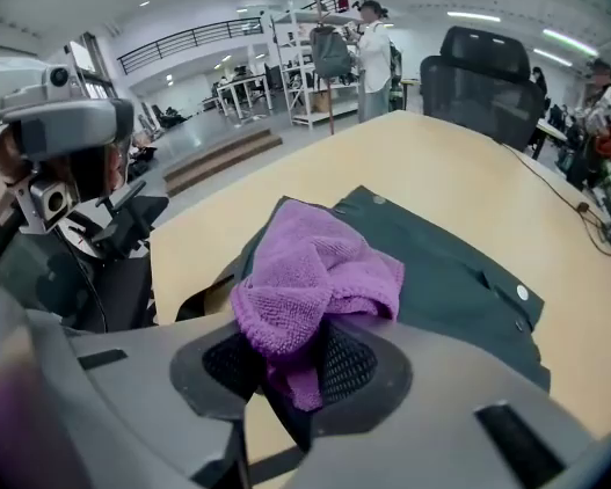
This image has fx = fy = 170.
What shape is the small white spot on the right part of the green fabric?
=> Round
How far away from the viewer does the cloth at (318, 279) sit?
=> about 86 mm
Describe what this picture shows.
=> A gripper holds a purple towel above a dark green fabric item on a light wooden table, in a large bright room with office chairs, shelves and people in the background.
Find the depth of the surface at (428, 286).
=> about 166 mm
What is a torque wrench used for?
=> It is used to tighten a bolt or nut to a specific torque.
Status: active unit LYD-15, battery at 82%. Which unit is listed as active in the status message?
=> The active unit is LYD-15.
From the camera's point of view, is the surface at (399, 329) or the surface at (245, 124) farther away?
=> the surface at (245, 124)
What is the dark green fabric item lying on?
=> The light wooden table
